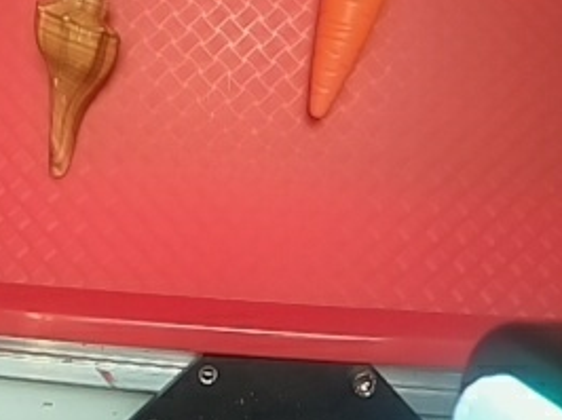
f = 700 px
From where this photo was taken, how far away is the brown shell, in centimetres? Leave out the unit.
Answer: 25.9
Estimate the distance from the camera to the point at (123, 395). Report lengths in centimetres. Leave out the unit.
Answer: 28.7
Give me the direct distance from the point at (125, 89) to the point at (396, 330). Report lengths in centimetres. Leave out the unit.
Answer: 14.5
